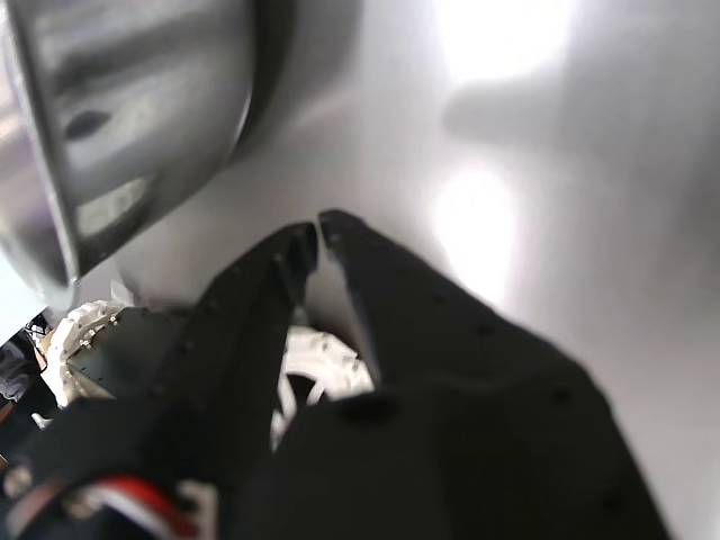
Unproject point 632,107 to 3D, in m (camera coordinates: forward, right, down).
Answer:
(0.109, 0.080, -0.047)

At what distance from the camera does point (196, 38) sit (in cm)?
12.9

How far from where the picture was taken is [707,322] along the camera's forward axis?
0.124m

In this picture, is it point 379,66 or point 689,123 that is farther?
point 379,66

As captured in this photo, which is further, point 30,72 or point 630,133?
point 630,133

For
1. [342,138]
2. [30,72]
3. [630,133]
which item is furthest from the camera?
[342,138]

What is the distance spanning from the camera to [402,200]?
0.177 metres

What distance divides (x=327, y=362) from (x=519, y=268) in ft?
0.352

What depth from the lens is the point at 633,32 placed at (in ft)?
0.317

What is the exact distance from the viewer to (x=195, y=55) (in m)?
0.131

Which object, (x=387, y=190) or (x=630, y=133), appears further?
(x=387, y=190)

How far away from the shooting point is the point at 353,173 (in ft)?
0.599

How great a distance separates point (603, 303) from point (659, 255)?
2.9 centimetres

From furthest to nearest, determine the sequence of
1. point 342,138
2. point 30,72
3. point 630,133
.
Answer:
1. point 342,138
2. point 630,133
3. point 30,72

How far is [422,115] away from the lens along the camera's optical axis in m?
0.152

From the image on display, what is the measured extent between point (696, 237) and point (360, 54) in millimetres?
126

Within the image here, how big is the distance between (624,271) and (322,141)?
4.77 inches

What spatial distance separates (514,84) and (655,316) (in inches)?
3.56

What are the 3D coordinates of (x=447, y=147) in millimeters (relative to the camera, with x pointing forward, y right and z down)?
(154, 33, -41)

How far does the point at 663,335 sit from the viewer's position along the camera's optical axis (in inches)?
5.45

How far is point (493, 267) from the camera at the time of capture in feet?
0.555

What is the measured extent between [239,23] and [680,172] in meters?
0.146

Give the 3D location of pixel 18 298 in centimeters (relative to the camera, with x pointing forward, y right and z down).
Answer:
(46.4, -39.4, 3.0)
